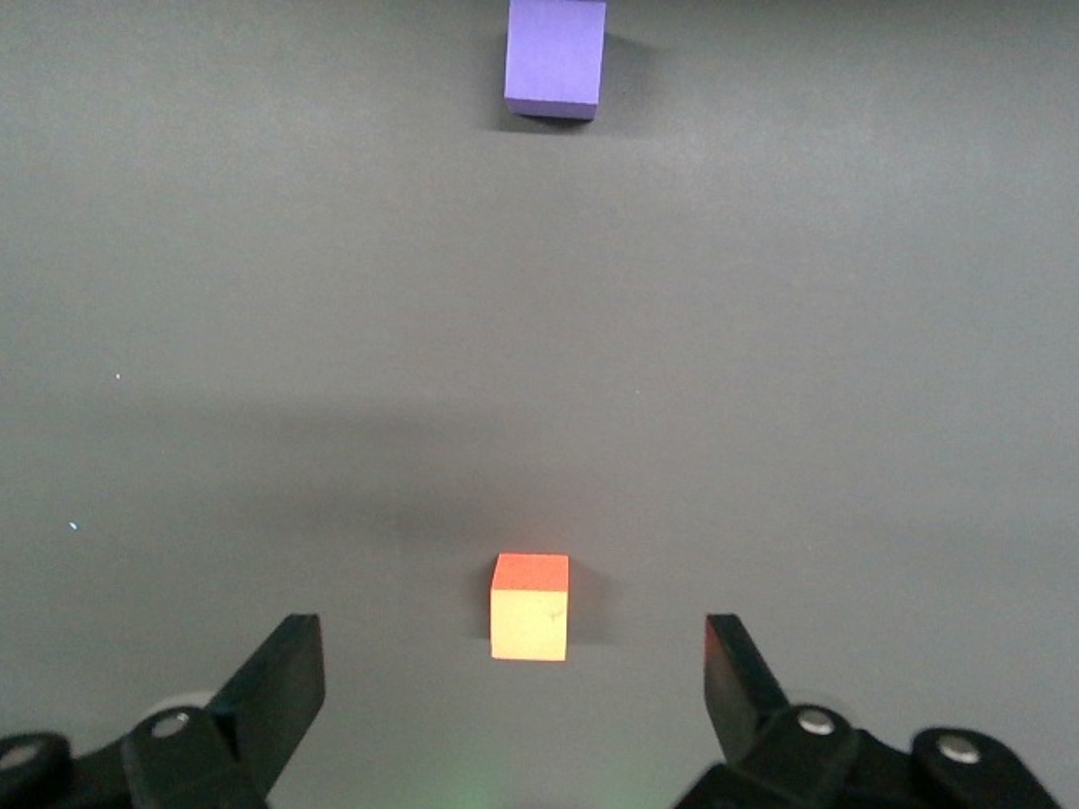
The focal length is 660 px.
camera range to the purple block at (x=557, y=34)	0.41 m
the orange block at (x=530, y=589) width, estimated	0.06 m
